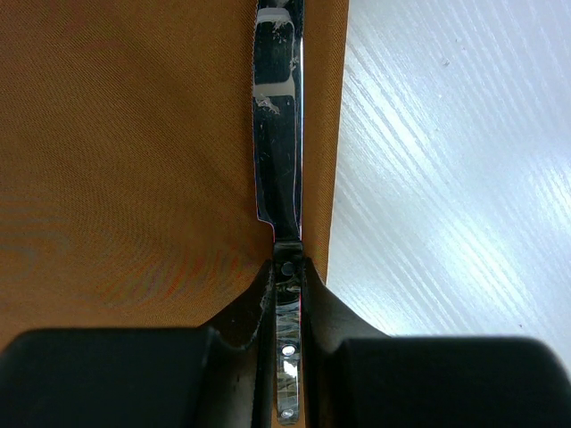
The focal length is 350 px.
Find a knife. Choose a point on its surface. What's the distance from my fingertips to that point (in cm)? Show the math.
Where the fingertips would meet: pixel (286, 259), depth ≈ 14.9 cm
Knife: pixel (278, 39), depth ≈ 10.9 cm
Forward = object depth - fingertip depth = 10.9 - 14.9 = -4.0 cm
Right of the fingertips ≈ -0.2 cm
Down from the fingertips ≈ -7.4 cm
Straight-line distance = √(forward² + right² + down²) = √((-4.0)² + (-0.2)² + (-7.4)²) = 8.4 cm
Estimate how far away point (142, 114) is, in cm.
12.0
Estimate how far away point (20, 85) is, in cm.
11.2
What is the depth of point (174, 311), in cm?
15.9
